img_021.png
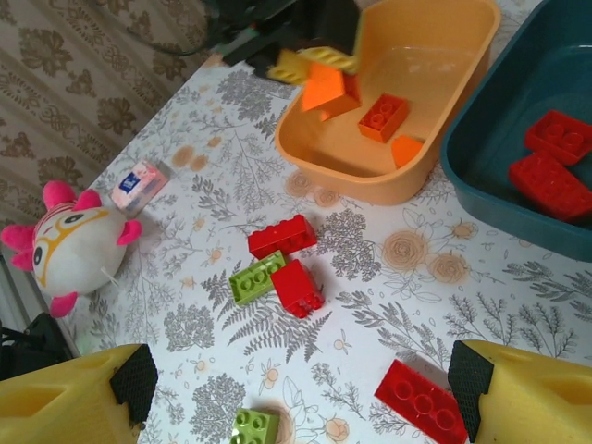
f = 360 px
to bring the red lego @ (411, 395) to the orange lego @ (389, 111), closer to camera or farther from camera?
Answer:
farther
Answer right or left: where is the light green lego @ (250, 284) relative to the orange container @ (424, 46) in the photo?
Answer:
left
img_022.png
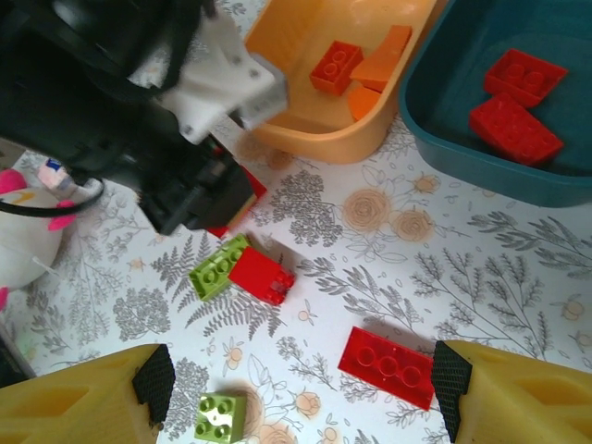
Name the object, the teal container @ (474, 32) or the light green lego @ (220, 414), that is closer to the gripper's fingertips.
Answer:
light green lego
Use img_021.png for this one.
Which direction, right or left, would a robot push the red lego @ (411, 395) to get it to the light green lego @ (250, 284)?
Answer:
left
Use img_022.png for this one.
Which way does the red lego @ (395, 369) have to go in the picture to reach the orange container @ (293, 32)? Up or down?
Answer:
up
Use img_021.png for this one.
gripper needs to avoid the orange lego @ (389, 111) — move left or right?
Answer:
left
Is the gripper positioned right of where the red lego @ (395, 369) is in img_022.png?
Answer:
no
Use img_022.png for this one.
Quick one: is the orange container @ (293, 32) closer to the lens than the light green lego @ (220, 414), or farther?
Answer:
farther
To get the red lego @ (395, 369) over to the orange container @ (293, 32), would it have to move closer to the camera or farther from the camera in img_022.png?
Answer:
farther
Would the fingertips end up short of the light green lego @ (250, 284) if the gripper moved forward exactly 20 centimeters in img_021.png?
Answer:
yes
